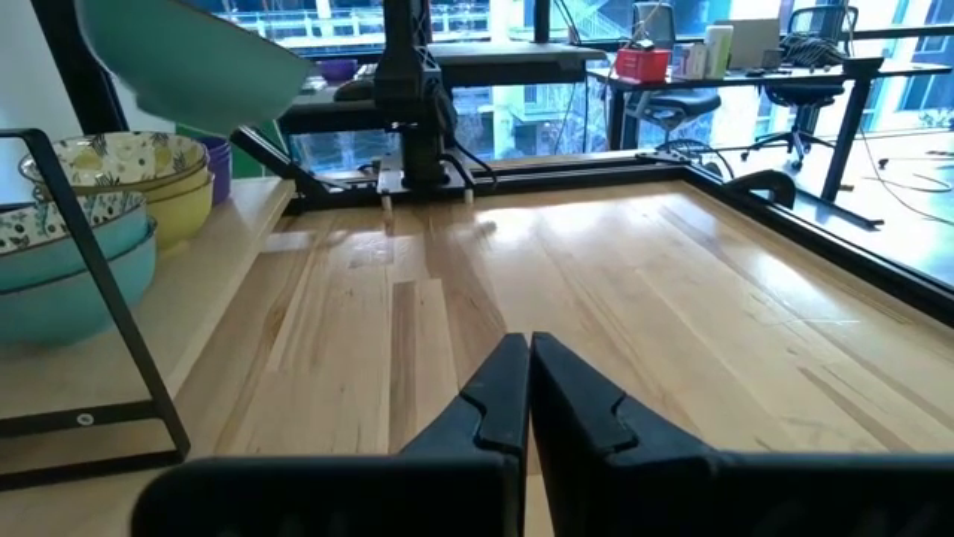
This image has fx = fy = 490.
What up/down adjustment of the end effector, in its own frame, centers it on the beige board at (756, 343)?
Go 4.5 inches down.

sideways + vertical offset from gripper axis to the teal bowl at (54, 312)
It's 9.5 inches to the left and 2.1 inches down in the gripper's frame.

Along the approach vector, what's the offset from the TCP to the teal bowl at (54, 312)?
Looks like 5.4 inches.

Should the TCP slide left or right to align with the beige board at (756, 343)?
Hmm, right.

